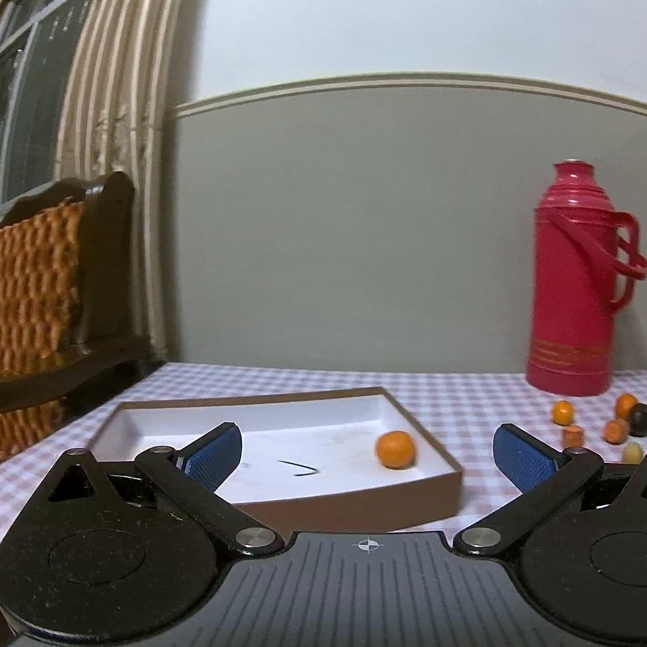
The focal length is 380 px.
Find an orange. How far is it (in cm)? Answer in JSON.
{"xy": [395, 450], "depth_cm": 35.6}
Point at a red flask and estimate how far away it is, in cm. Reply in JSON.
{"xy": [578, 267], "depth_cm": 49.9}
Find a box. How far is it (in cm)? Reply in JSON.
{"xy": [327, 432], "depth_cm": 44.2}
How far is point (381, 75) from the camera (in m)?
0.616
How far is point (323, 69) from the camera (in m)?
0.641
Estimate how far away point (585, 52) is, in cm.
56.1
